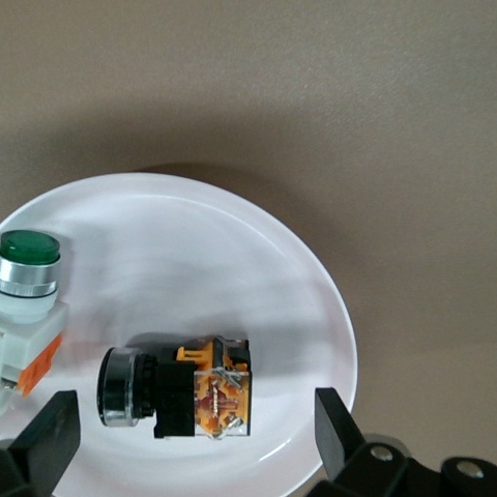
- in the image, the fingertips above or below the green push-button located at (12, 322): below
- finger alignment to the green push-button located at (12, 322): left: 8 cm and up: 3 cm
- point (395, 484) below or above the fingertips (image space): below
